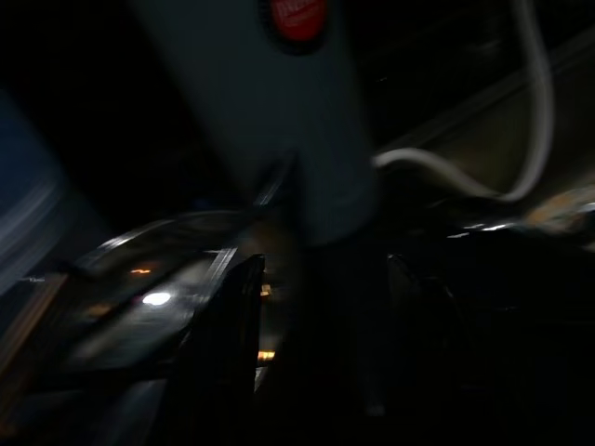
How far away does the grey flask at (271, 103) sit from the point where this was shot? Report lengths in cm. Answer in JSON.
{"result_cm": 20.9}
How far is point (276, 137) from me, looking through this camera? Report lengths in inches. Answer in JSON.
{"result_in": 8.7}
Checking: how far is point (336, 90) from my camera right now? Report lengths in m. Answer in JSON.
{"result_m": 0.216}
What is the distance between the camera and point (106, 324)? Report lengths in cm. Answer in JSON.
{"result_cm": 18.0}
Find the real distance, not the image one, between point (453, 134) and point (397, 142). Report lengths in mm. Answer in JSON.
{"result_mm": 79}
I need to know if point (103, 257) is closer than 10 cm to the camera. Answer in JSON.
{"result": false}
